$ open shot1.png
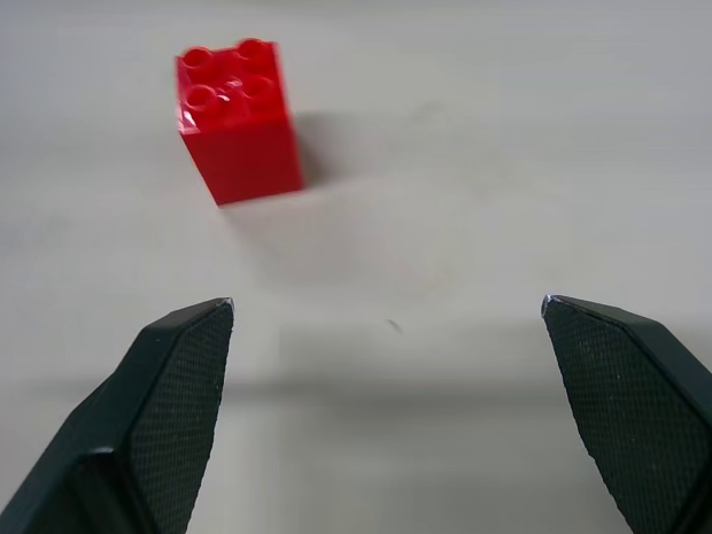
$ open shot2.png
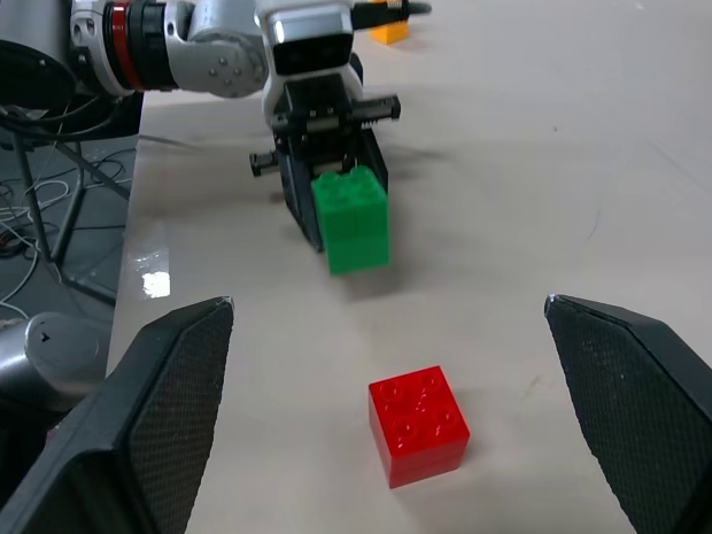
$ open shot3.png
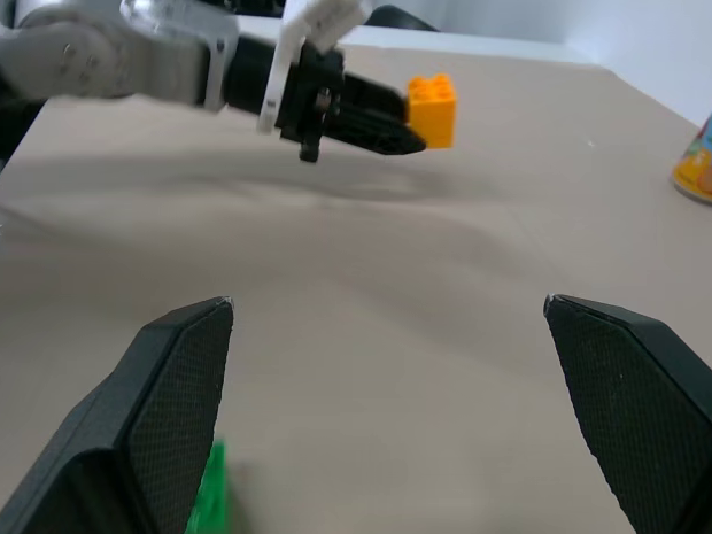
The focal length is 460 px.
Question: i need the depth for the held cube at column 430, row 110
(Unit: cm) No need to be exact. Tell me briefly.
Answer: Approximately 33 centimetres.

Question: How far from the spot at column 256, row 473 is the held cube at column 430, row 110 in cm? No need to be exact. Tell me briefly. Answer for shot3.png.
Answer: Just about 26 centimetres.

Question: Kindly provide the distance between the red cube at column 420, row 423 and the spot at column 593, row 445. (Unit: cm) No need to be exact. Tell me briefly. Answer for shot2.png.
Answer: I'd say 9 centimetres.

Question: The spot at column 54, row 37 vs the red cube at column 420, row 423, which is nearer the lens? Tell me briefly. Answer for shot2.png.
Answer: The red cube at column 420, row 423, I think.

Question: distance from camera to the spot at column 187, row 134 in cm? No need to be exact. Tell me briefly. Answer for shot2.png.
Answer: 38 centimetres from the camera.

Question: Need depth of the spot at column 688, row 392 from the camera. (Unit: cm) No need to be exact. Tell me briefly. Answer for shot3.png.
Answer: That's 6 centimetres.

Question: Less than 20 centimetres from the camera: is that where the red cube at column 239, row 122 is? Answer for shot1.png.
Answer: yes

